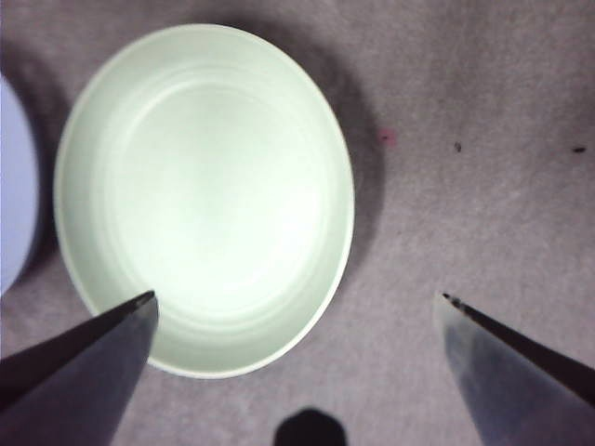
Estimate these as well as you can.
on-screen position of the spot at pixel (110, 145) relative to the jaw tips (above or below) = Above.
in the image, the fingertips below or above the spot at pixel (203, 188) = Below.
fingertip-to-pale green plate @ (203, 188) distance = 156 millimetres.
